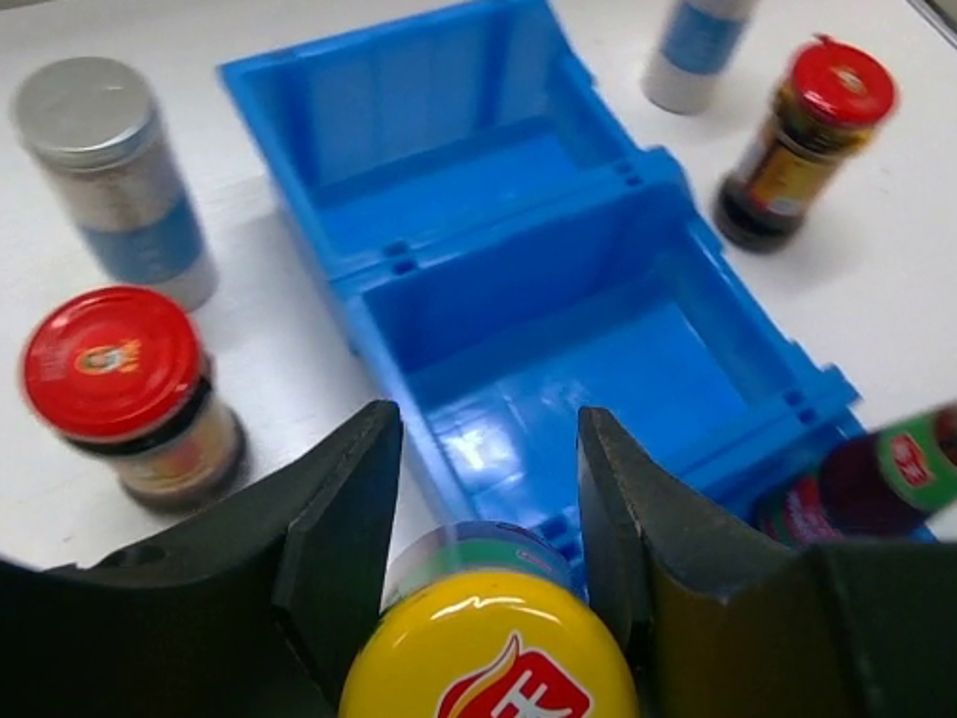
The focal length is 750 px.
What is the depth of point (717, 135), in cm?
58.4
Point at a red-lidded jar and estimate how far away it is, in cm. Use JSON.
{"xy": [118, 368], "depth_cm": 28.7}
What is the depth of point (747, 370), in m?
0.460
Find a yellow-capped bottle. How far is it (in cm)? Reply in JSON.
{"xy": [880, 484], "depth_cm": 32.2}
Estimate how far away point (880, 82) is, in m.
0.433
